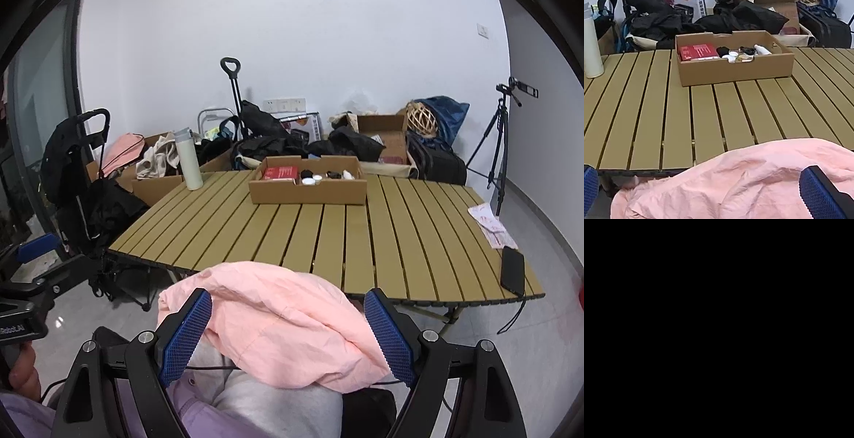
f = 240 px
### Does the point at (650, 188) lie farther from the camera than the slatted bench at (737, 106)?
No

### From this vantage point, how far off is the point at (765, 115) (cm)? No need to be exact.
50

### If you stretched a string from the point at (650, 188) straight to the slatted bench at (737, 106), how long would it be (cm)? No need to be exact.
26

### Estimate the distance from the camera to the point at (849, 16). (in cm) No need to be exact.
131

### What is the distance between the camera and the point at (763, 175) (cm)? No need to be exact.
25

